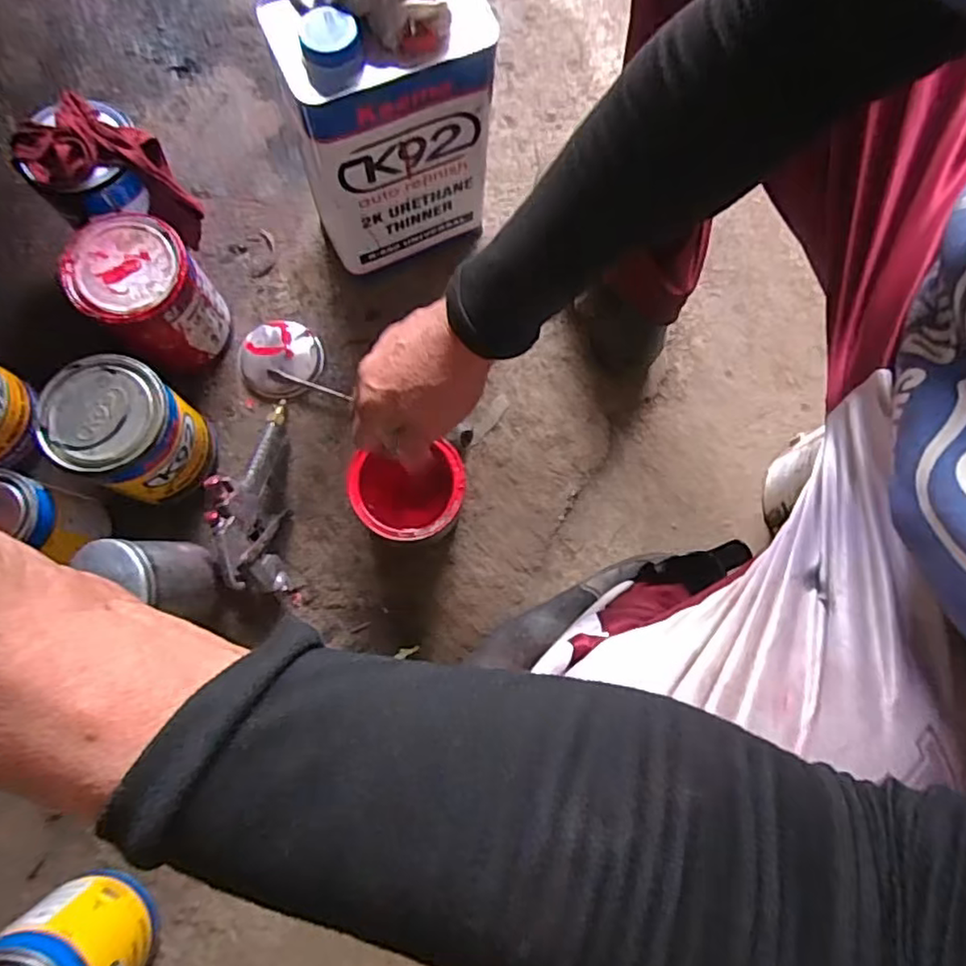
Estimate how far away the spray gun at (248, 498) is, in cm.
59.9
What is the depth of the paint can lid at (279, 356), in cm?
67.3
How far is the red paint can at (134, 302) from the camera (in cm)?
61.7
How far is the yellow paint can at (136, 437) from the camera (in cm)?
58.6
